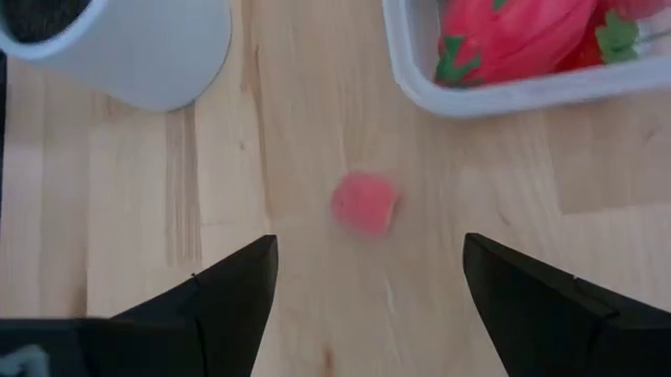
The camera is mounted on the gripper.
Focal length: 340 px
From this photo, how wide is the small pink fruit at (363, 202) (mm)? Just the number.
29

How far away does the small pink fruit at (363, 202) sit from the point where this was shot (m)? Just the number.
0.149

